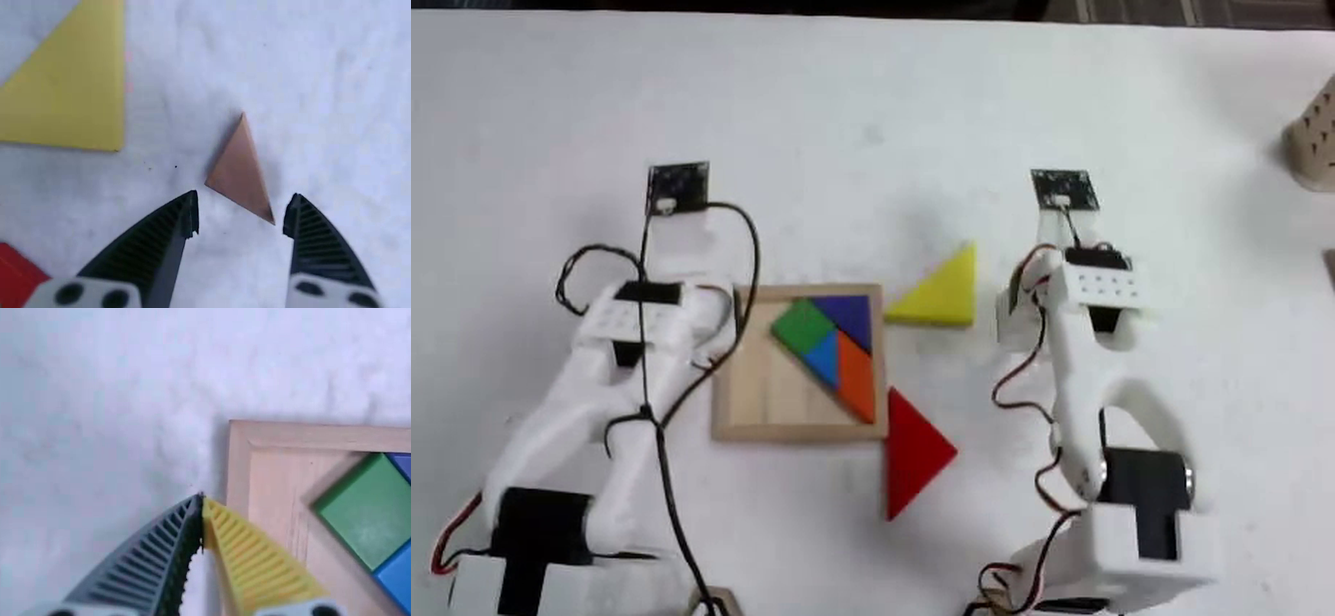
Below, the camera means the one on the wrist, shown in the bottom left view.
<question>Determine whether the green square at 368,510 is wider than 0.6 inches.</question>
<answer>yes</answer>
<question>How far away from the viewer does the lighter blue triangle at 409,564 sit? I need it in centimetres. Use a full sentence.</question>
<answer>In this image, the depth of the lighter blue triangle at 409,564 is roughly 12.0 centimetres.</answer>
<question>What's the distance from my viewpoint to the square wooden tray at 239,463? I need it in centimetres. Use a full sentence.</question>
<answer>The square wooden tray at 239,463 has a depth from the camera of 11.8 centimetres.</answer>
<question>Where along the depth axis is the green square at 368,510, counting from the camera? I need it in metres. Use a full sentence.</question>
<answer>In this image, the depth of the green square at 368,510 is roughly 0.119 metres.</answer>
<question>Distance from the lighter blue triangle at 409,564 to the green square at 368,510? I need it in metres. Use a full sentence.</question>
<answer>The lighter blue triangle at 409,564 lies at a distance from the green square at 368,510 of about 0.025 metres.</answer>
